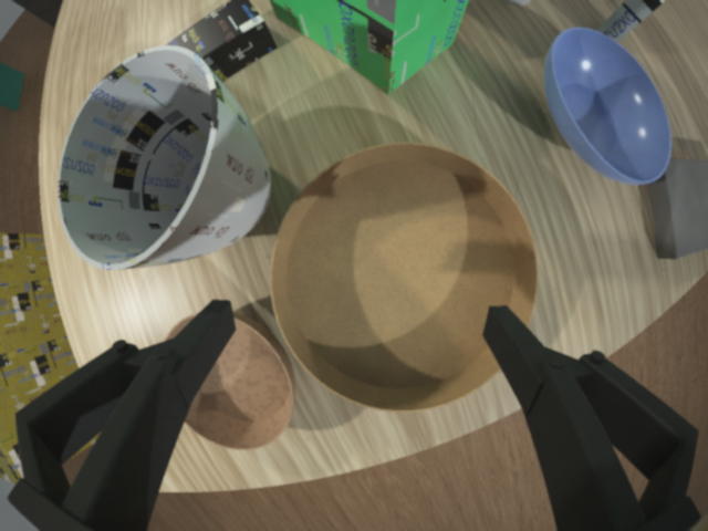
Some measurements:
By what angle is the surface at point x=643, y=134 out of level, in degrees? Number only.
54
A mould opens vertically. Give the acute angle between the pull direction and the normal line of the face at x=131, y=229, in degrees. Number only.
84
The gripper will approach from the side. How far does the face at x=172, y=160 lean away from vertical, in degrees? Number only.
14
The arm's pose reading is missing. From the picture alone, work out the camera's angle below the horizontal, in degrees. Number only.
86
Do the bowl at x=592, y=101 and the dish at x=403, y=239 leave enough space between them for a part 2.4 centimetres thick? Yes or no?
yes
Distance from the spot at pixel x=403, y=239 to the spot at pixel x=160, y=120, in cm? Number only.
13.5
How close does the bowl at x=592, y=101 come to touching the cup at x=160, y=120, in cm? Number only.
14.4
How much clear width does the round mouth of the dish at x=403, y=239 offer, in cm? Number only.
12.1
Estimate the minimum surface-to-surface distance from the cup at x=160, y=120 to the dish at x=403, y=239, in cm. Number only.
1.2
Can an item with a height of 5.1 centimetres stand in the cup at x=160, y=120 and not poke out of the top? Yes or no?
yes
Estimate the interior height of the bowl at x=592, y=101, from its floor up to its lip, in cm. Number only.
3.5
